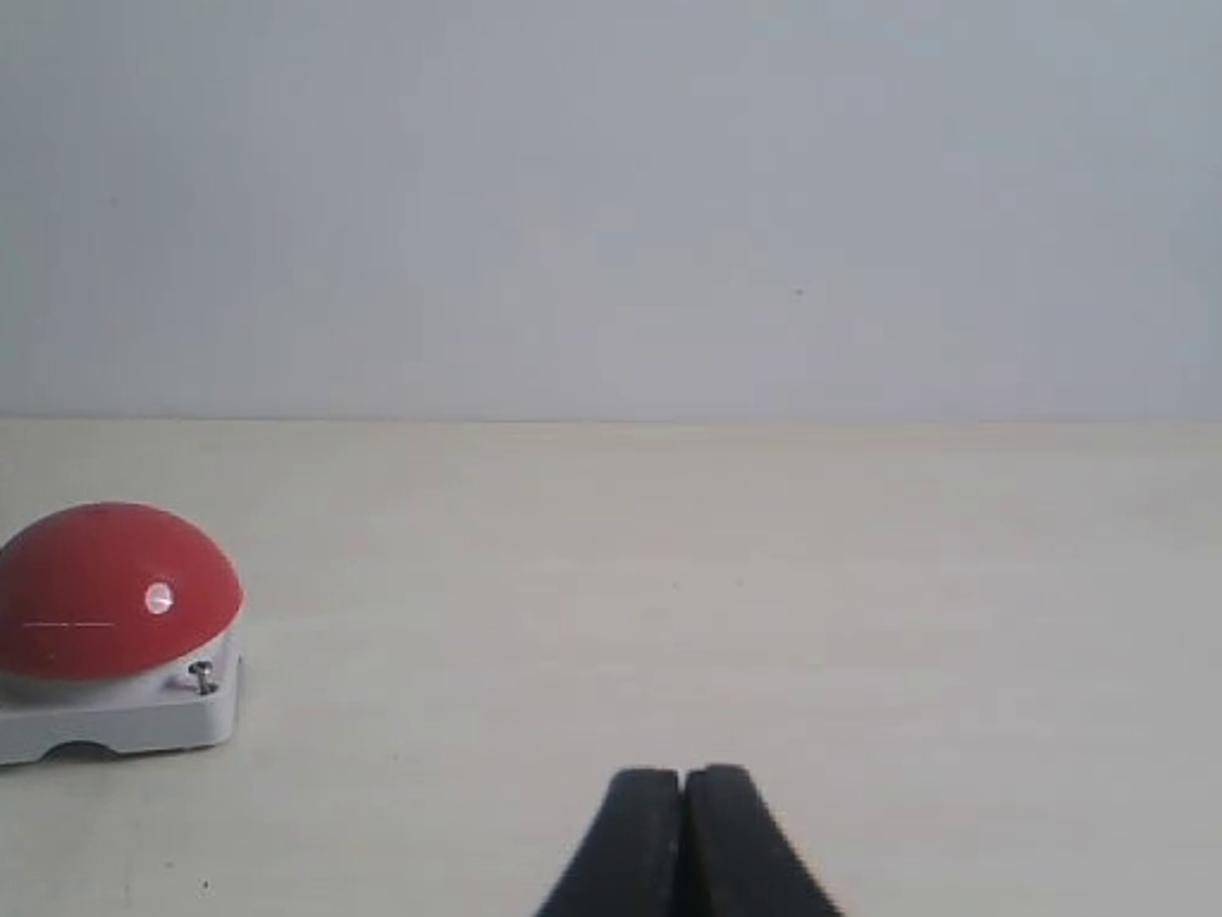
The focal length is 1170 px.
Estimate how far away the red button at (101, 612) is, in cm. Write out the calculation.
True size ~ 9.0 cm
Opposite edges: (92, 505), (115, 753)
Size in pixels = sqrt((115 - 92)**2 + (753 - 505)**2) = 249 px
Distance from the camera = focal length * true size / size in pixels = 1170 * 9.0 / 249 = 42.3 cm
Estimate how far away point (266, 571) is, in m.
0.539
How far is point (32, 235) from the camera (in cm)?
64.5
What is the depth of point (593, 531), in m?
0.575
